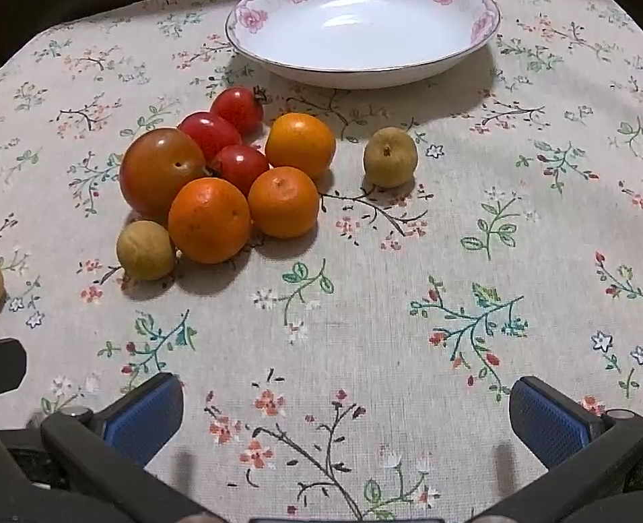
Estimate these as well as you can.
Depth order question: does the point at <572, 143> come after the point at <262, 418> going away from the camera? (yes/no)
Yes.
How far off is the point at <71, 135> from whoever took this picture in millimeters? Roughly is fine.
294 millimeters.
If you measured straight from the point at <62, 13> to the point at <262, 418> with a ruler, what would you get in millimeters? Roughly is fine.
I get 486 millimeters.
